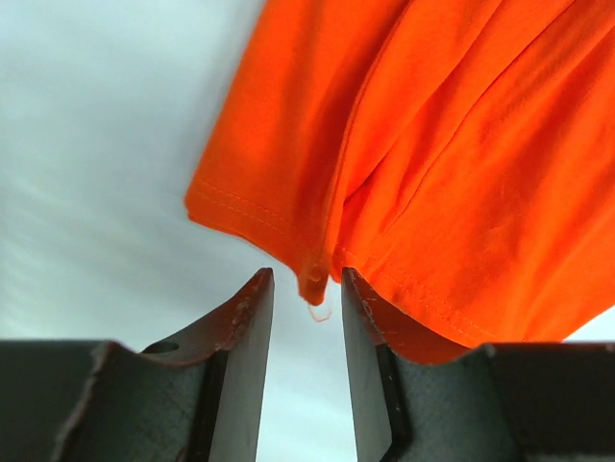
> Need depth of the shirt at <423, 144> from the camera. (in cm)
15.2 cm
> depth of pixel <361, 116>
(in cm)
14.6 cm
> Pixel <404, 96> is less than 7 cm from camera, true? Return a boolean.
false
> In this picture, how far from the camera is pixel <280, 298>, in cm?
21.0 cm
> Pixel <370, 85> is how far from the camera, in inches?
5.5 in
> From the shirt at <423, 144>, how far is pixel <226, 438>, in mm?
127 mm
